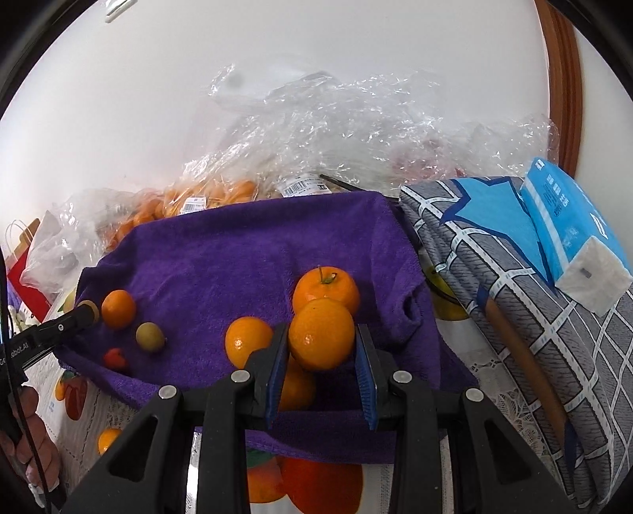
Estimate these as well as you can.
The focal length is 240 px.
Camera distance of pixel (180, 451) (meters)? Roughly 0.047 m from the viewpoint.
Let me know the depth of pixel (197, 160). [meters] 0.337 m.
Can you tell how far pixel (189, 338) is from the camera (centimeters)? Looks like 16.5 cm.
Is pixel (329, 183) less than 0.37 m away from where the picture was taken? Yes
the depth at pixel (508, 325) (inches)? 4.3 in from the camera.
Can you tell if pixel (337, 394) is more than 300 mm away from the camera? No
